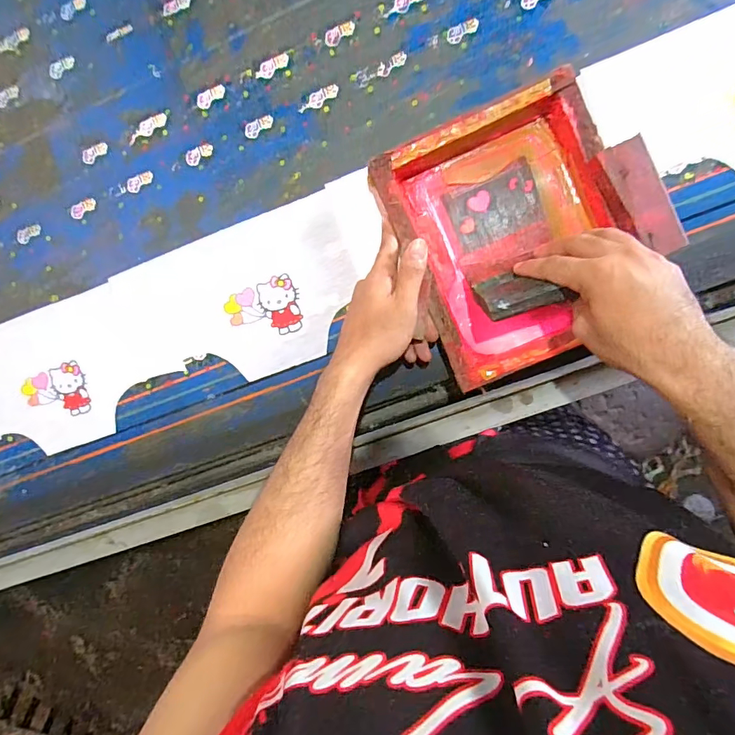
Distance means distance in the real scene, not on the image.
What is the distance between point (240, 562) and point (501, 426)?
0.301 m

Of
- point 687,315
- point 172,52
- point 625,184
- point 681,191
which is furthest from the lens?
point 172,52

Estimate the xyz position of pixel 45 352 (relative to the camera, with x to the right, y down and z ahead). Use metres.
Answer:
(-0.388, -0.018, 0.532)

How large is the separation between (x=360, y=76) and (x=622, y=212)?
0.977 feet

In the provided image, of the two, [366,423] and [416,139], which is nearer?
[416,139]

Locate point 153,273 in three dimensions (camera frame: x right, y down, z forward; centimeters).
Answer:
(-24.4, -10.7, 50.7)

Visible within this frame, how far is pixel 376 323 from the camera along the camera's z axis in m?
0.397

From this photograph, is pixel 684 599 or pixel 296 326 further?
pixel 296 326

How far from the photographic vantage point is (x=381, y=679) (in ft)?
0.620

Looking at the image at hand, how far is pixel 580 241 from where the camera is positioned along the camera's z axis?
1.210ft

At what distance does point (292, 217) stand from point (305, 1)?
226mm

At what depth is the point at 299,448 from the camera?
390mm

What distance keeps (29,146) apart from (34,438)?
348 millimetres

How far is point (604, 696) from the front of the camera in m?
0.168

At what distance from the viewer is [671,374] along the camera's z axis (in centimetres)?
30.9

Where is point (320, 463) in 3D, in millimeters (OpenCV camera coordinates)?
(-40, 83, 380)

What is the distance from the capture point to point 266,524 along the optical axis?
0.361 m

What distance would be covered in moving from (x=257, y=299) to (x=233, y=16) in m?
0.305

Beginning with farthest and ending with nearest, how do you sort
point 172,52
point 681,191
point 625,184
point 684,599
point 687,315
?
point 172,52, point 681,191, point 625,184, point 687,315, point 684,599

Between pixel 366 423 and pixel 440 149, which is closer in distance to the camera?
pixel 440 149

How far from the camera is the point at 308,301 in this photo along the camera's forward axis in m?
0.492

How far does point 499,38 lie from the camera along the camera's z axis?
45.5cm

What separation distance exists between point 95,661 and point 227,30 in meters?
2.274
